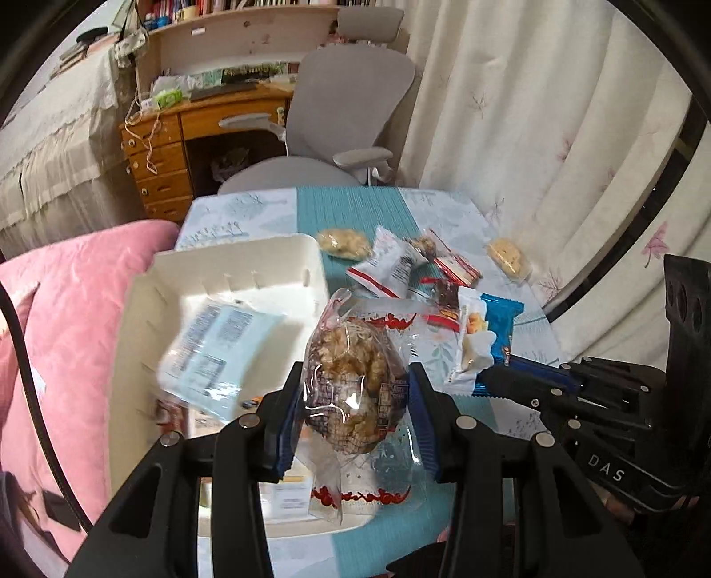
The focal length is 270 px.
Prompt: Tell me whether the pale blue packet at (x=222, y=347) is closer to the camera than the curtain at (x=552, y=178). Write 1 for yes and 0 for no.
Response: 1

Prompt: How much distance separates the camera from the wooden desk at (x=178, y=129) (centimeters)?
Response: 84.4 centimeters or so.

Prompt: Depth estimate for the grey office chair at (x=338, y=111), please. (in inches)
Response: Maybe 30.9 inches.

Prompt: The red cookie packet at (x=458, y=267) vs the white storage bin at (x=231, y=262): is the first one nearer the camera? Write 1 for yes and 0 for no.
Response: 0

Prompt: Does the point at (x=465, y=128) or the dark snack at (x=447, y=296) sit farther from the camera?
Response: That would be the point at (x=465, y=128).

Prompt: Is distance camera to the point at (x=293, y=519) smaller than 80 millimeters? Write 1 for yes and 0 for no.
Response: 0

